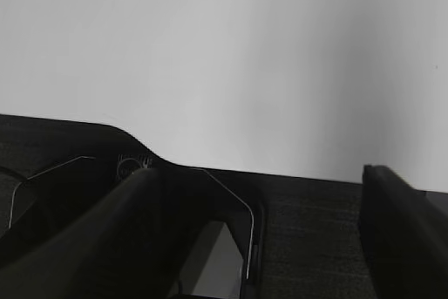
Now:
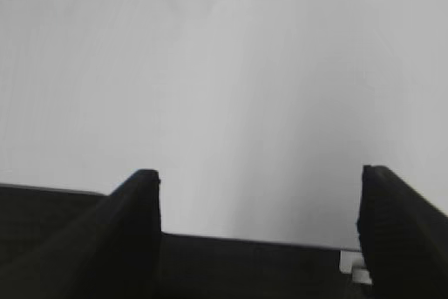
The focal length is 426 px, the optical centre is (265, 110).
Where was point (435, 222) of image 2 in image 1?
on the gripper
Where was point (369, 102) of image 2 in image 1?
[409, 25]
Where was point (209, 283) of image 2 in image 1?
hidden
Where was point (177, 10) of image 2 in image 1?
out of view
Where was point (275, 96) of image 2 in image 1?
[298, 19]
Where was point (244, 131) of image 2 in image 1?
[262, 61]
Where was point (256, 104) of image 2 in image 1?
[276, 29]
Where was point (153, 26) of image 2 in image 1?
out of view
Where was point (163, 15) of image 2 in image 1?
out of view
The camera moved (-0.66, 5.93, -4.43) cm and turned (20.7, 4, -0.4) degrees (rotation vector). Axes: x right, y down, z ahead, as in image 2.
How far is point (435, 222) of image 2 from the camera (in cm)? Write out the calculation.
In image 1: it moves with the camera, so can't triangulate
Depth by eye ≈ 8.8 cm
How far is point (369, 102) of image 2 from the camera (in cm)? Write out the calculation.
In image 1: (409, 25)
Lens distortion: small
With the camera's turn undone = (409, 25) rotated by (-20.7, -4, 0.4) degrees = (376, 182)
Parallax in y = 182 - 102 = 80 px
Pixels from centre = 182 - 110 = 72 px
Depth = (focal length · move down - pixels from centre · move ahead) / parallax = (426 · 5.93 - 72 · (-4.43)) / 80 = (2526.18 - (-318.96)) / 80 = 2845.14 / 80 = 35.6 cm
